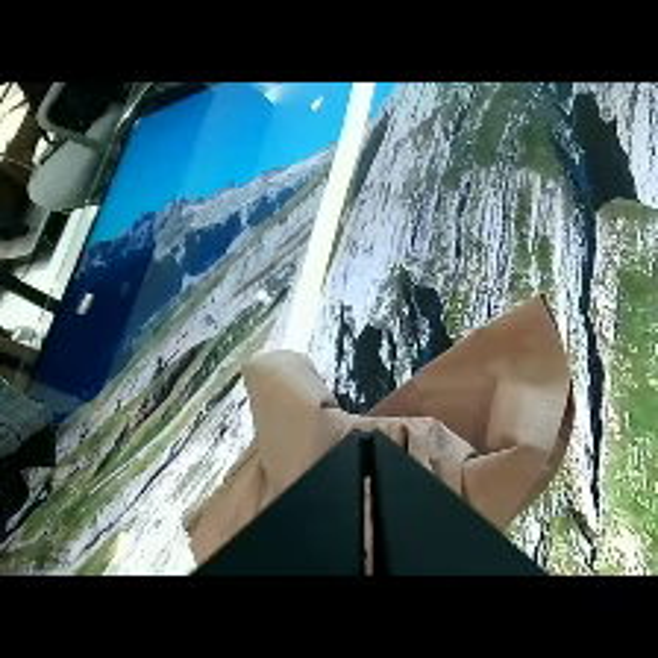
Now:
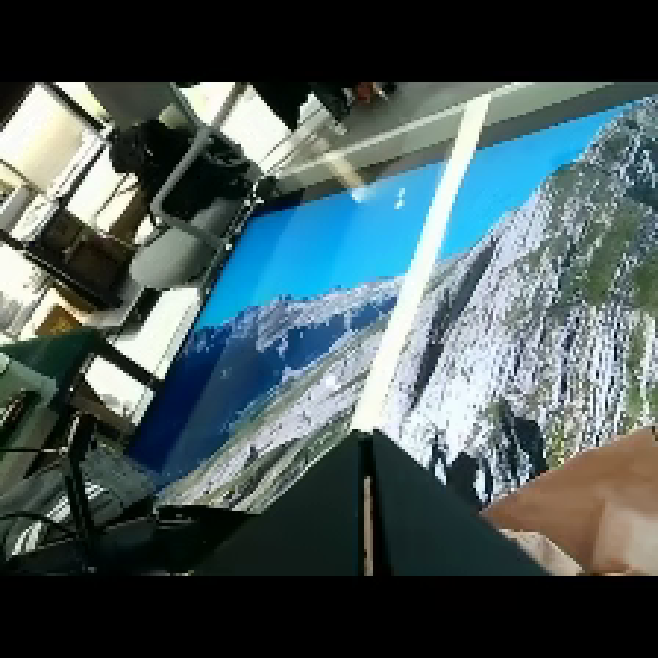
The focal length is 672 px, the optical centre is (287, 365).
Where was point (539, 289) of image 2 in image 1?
[432, 157]
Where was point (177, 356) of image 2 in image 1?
[74, 274]
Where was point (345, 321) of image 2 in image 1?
[241, 219]
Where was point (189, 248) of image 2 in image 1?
[85, 161]
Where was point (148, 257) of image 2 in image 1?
[44, 175]
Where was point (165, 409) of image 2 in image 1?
[66, 331]
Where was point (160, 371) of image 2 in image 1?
[55, 292]
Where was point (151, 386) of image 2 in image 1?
[48, 308]
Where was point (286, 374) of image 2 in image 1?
[185, 282]
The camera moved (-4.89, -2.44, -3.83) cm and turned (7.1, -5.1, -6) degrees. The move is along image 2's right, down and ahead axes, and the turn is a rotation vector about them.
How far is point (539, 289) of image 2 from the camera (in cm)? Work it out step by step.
Same point in image 1: (432, 157)
Lens distortion: small
With the camera's turn undone = (432, 157) rotated by (-7.1, 5.1, 6) degrees = (508, 260)
Disparity in x = 508 - 539 = -31 px
Pixels from centre = 508 - 287 = 221 px
Depth = (focal length · move right - pixels from centre · move ahead) / disparity = (672 · (-4.89) - 221 · (-3.83)) / (-31) = (-3286.08 - (-846.43)) / (-31) = -2439.65 / (-31) = 78.7 cm
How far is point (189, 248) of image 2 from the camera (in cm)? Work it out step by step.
Same point in image 1: (85, 161)
Lens distortion: small
With the camera's turn undone = (85, 161) rotated by (-7.1, 5.1, 6) degrees = (171, 236)
Disparity in x = 171 - 189 = -18 px
Pixels from centre = 171 - 287 = -116 px
Depth = (focal length · move right - pixels from centre · move ahead) / disparity = (672 · (-4.89) - (-116) · (-3.83)) / (-18) = (-3286.08 - 444.28) / (-18) = -3730.36 / (-18) = 207.2 cm
